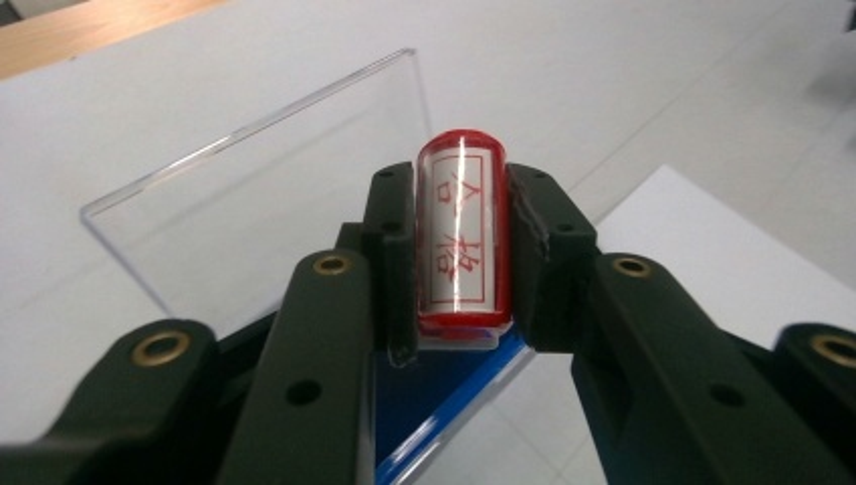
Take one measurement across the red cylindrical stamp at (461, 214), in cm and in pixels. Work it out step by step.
Physical span: about 5.2 cm
Endpoints: (459, 130), (465, 346)
Span in the image = sqrt((465 - 459)^2 + (346 - 130)^2) = 216 px
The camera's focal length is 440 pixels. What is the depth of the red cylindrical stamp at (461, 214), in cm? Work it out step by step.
Distance = focal length * physical span / span in the image = 440 * 5.2 / 216 = 10.6 cm
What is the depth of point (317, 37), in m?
0.330
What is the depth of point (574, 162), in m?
0.283
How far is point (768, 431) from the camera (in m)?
0.048
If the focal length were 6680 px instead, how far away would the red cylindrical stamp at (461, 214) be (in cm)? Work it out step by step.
Distance = focal length * physical span / span in the image = 6680 * 5.2 / 216 = 160.8 cm
